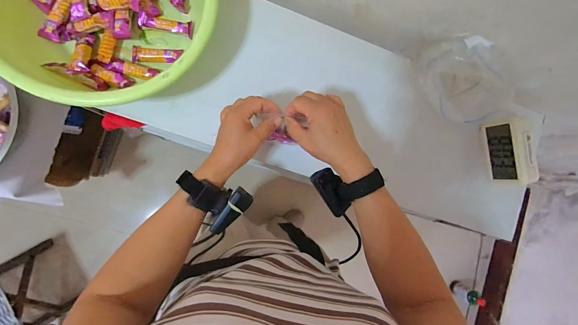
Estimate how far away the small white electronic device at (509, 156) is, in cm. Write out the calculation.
Edges: (510, 118), (524, 185)
Physical span ≈ 13.9 cm
Span in the image = sqrt((524 - 510)^2 + (185 - 118)^2) = 68 px
Focal length ≈ 280 px
Depth = focal length * physical span / span in the image = 280 * 13.9 / 68 = 57.2 cm
